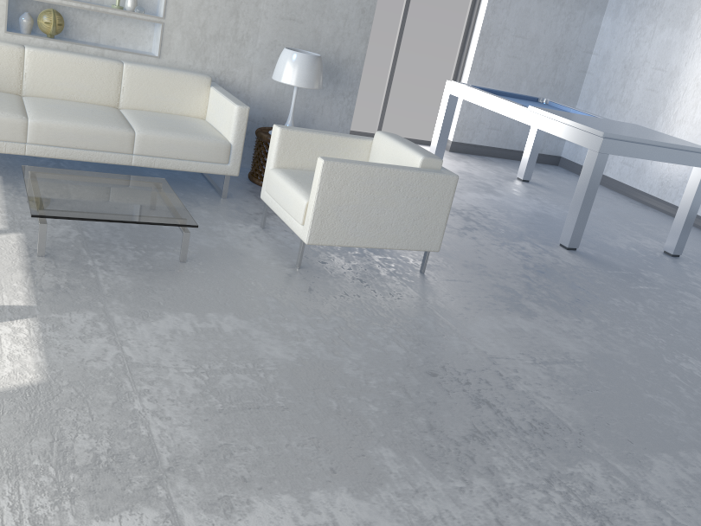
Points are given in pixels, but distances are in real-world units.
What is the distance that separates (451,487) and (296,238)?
7.47ft

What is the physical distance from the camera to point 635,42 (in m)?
8.07

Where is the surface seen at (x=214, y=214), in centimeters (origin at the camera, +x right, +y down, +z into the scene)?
(-79, -28, 450)

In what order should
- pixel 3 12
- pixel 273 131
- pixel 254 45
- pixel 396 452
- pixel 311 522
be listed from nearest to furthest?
pixel 311 522 → pixel 396 452 → pixel 273 131 → pixel 3 12 → pixel 254 45

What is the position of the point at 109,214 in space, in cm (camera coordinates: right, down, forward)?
(-111, -22, 356)

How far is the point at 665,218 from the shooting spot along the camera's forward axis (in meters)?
7.37

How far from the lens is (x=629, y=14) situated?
26.8 ft

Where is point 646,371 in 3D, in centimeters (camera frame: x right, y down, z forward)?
(141, 52, 362)

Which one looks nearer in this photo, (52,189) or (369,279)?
(52,189)

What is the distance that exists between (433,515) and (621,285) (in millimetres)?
3106

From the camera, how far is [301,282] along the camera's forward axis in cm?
378

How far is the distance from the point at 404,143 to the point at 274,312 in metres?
1.39

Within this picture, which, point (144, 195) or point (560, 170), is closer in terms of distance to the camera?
point (144, 195)

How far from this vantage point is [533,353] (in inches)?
140

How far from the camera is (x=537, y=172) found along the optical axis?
8.28 metres

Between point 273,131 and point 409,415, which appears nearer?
point 409,415

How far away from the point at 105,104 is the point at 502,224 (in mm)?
2915

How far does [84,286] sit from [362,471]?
1.52m

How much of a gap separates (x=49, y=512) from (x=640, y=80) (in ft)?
24.8

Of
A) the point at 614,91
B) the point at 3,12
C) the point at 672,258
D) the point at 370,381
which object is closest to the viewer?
the point at 370,381

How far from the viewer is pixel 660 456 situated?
2.87 metres

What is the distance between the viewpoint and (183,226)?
364 centimetres

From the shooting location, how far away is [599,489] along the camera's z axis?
2560 mm
